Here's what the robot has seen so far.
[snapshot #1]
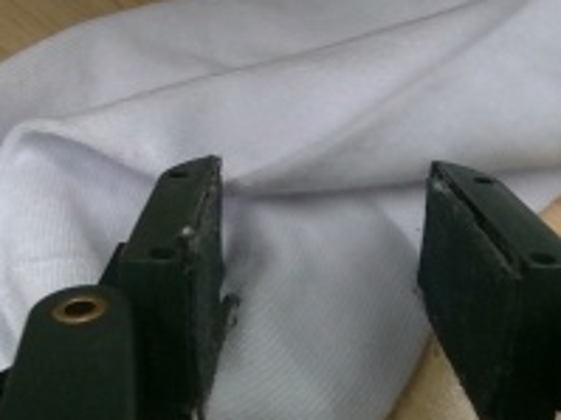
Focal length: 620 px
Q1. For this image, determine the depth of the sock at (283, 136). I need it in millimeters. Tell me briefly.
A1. The camera is 105 mm from the sock at (283, 136).

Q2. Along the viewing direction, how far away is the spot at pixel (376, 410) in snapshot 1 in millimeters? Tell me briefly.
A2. 101 mm, roughly.

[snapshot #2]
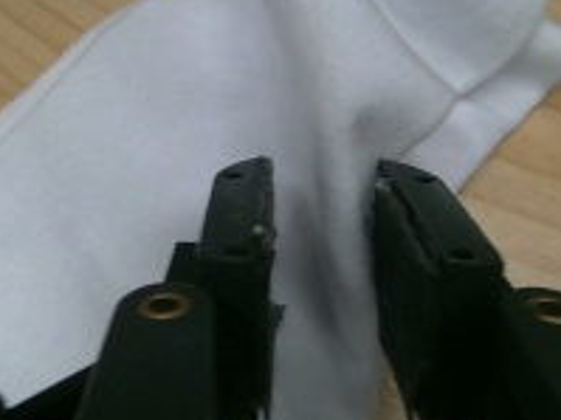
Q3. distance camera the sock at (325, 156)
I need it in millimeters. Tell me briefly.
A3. Depth: 104 mm.

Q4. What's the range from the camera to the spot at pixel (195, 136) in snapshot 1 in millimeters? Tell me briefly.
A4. It's about 105 mm away.

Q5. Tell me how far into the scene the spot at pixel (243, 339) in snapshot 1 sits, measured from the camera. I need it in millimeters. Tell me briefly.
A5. I'd say 91 mm.

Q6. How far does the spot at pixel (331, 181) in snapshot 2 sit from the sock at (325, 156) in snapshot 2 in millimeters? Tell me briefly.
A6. That's roughly 5 mm.

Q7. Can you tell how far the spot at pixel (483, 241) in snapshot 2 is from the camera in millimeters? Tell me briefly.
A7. 75 mm.

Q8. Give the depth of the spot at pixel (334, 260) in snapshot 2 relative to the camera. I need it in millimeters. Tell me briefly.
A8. Maybe 98 mm.

